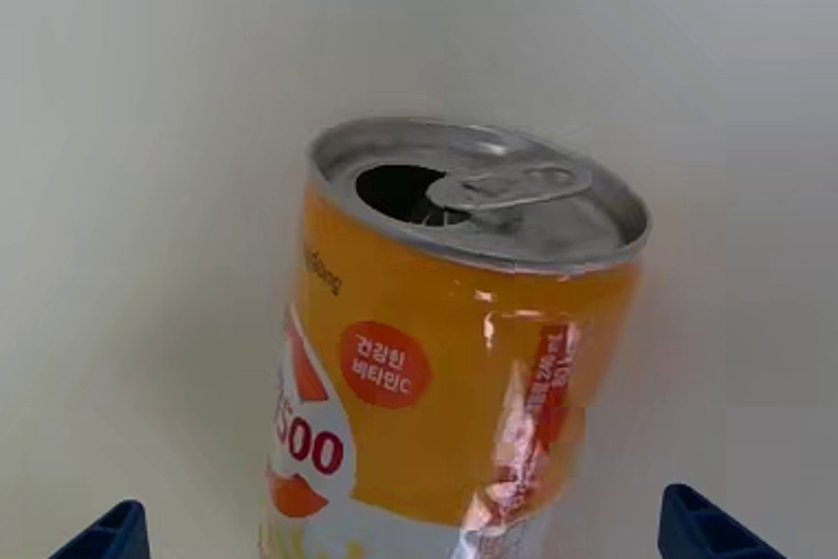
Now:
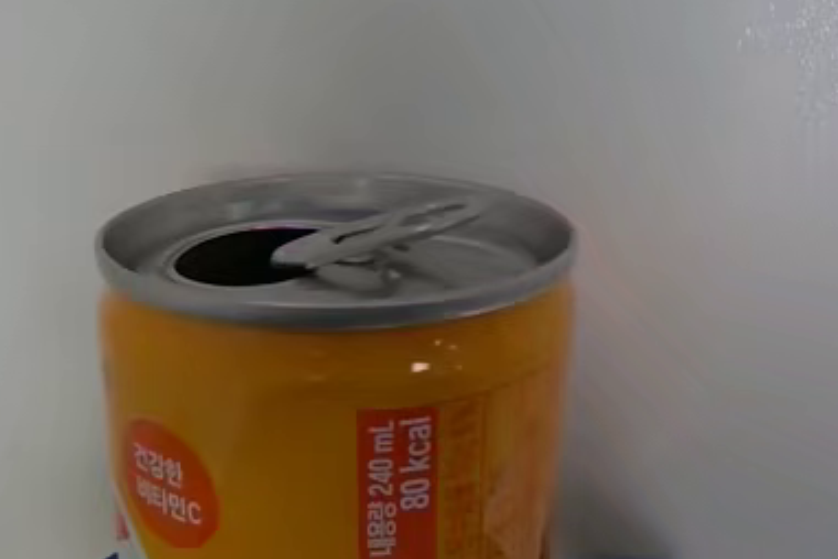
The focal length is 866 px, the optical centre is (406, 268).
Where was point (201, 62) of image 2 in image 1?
[247, 20]
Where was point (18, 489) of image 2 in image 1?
[103, 361]
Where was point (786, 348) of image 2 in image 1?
[687, 231]
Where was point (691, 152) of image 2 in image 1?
[617, 87]
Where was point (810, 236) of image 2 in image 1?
[702, 147]
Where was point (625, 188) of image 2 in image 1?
[570, 113]
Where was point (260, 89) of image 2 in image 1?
[294, 40]
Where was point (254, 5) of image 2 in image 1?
out of view
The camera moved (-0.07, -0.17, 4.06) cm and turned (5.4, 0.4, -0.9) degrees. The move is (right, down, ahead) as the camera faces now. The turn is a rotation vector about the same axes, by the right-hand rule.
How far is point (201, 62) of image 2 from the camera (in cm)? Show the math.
Same point in image 1: (247, 20)
Lens distortion: small
Corrected for the turn = (247, 20) rotated by (-5.4, -0.4, 0.9) degrees = (248, 104)
Disparity in x = 248 - 201 = 47 px
Pixels from centre = 248 - 406 = -158 px
Depth = (focal length * move right - pixels from centre * move ahead) / disparity = (866 * (-0.07) - (-158) * 4.06) / 47 = (-60.62 - (-641.48)) / 47 = 580.86 / 47 = 12.4 cm
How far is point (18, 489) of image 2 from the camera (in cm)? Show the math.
Same point in image 1: (103, 361)
Lens distortion: small
Corrected for the turn = (103, 361) rotated by (-5.4, -0.4, 0.9) degrees = (90, 440)
Disparity in x = 90 - 18 = 72 px
Pixels from centre = 90 - 406 = -316 px
Depth = (focal length * move right - pixels from centre * move ahead) / disparity = (866 * (-0.07) - (-316) * 4.06) / 72 = (-60.62 - (-1282.96)) / 72 = 1222.34 / 72 = 17.0 cm
